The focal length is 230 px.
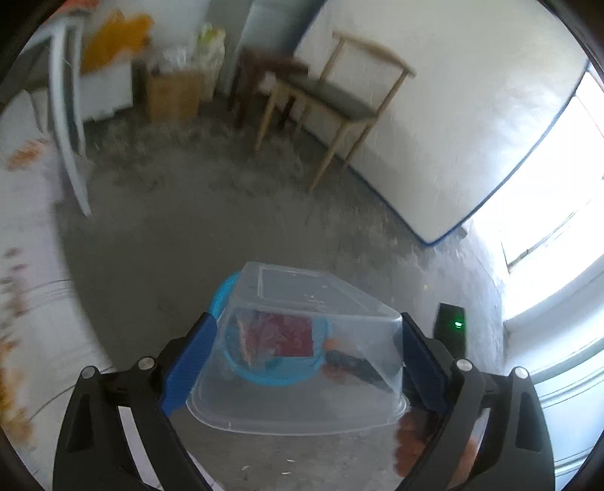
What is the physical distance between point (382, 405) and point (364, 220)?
3.608 ft

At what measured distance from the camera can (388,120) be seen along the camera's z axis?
1.046 m

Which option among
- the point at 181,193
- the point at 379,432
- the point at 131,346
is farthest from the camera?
the point at 181,193

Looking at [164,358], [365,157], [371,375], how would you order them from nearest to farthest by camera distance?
[164,358], [371,375], [365,157]

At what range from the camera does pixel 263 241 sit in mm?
827

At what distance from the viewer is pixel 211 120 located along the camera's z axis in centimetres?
111.3

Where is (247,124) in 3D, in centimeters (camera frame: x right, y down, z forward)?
(-32.0, -76.6, 120.8)

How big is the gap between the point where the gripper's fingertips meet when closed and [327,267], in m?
0.754

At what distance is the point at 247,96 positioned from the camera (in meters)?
0.991

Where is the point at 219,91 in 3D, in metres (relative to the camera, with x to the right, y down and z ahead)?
(-0.554, -1.099, 1.224)

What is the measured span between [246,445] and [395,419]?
1.892 feet

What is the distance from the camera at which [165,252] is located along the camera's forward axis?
2.130ft

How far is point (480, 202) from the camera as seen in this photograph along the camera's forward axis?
932 millimetres

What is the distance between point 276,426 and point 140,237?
30.09 inches

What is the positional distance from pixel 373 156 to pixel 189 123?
1064 millimetres

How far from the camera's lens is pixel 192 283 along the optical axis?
639 millimetres

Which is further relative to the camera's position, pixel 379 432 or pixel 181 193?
pixel 181 193

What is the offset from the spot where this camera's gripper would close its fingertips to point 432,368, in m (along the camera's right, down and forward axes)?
(0.049, 0.009, -0.062)

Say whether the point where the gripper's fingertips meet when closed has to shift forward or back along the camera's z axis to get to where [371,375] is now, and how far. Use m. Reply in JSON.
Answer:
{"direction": "back", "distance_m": 0.034}

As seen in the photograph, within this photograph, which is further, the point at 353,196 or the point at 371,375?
the point at 353,196

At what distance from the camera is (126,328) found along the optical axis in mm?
479

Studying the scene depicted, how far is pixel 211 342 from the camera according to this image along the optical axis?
95 mm

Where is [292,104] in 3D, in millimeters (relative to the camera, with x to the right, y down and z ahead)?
(-52, -888, 1189)

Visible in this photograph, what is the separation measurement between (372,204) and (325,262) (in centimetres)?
55.5

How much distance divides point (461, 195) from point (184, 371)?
4.373 ft

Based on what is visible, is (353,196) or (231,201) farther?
(353,196)

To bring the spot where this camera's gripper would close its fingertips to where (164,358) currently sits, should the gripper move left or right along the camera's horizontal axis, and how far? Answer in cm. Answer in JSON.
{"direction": "left", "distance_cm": 5.0}
